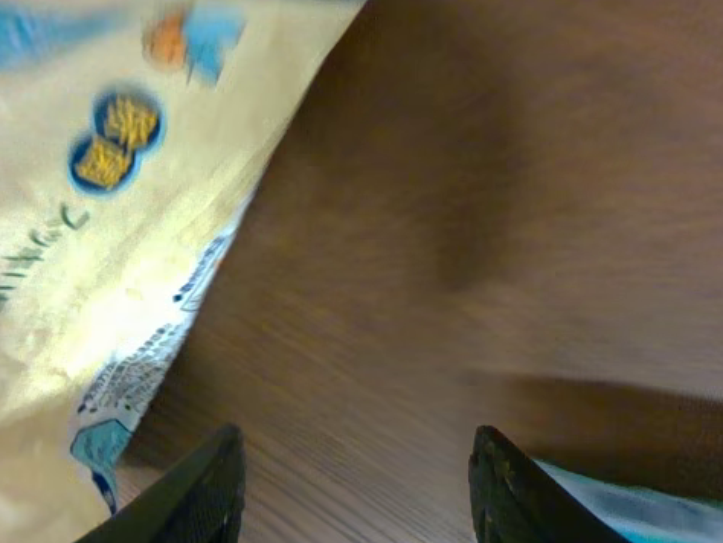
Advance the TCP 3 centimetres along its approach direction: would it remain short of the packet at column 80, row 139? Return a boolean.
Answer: false
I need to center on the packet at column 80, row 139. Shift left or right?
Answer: left
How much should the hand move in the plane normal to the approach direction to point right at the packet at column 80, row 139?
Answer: 4.8 centimetres to the left; 5.6 centimetres up
